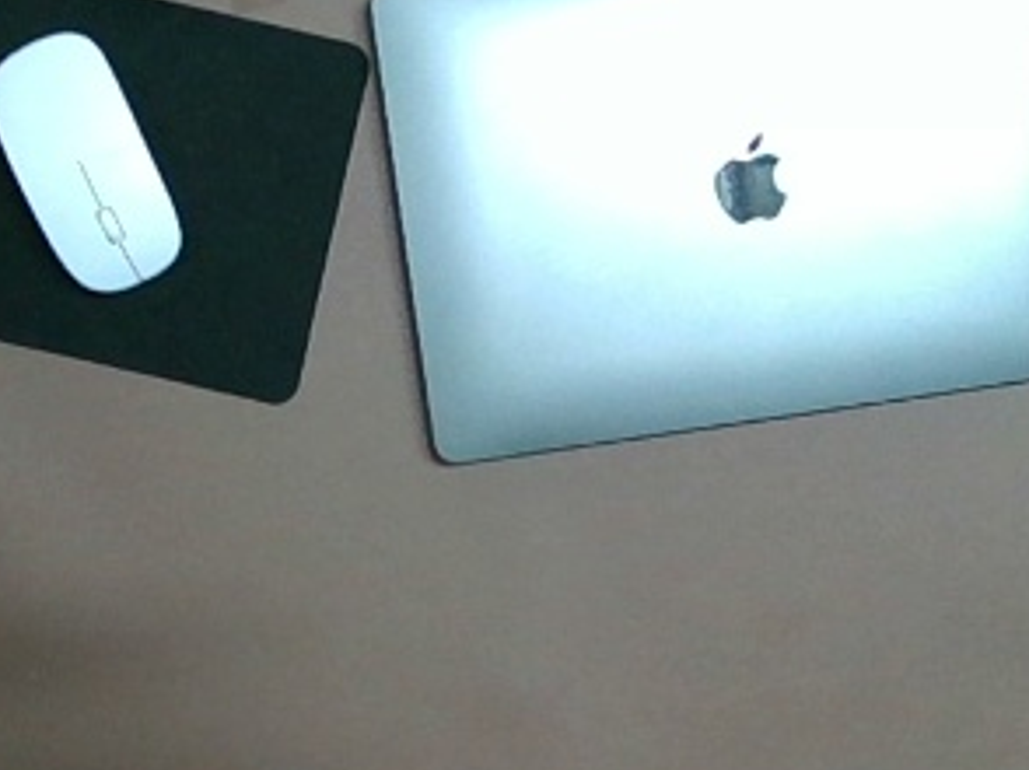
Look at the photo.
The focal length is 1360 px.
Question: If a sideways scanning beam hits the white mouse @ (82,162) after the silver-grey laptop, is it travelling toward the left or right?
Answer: left

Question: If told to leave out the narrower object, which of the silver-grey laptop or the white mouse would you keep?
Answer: the silver-grey laptop

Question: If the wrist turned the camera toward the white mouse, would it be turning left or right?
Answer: left

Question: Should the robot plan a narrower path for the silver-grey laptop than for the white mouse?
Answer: no

